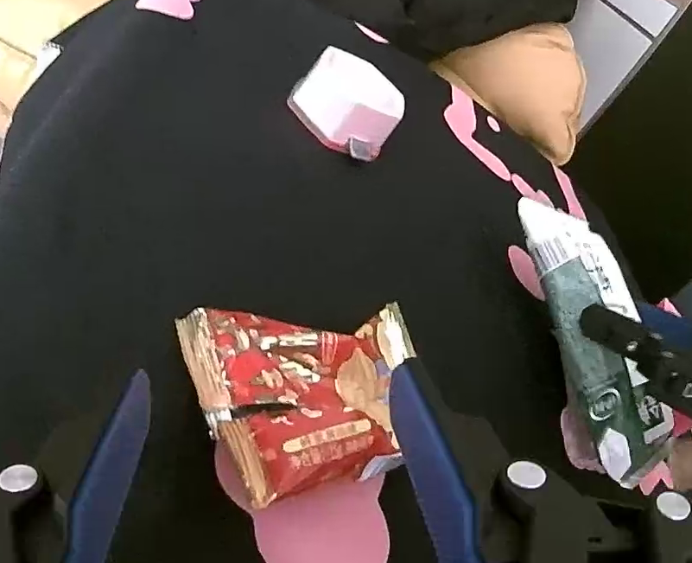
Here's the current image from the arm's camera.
In terms of depth, which comes first from the camera: pixel x=348, y=399 or pixel x=105, y=10?
pixel x=348, y=399

Find a carton. Give the pixel, then the depth in millimeters. Don't guess: give 'n/a' if it isn't shown.
x=572, y=293, 278 mm

depth of the pink hexagonal box
(in millimeters) Just the number. Don't guess: give 'n/a' if it isn't shown.
278

Who is nearer to the camera, pixel x=415, y=447 or pixel x=60, y=286?
pixel x=415, y=447

the camera and the red snack wrapper at x=302, y=400 less than 400 mm apart? (yes/no)
Don't guess: give 'n/a' if it isn't shown.
Yes

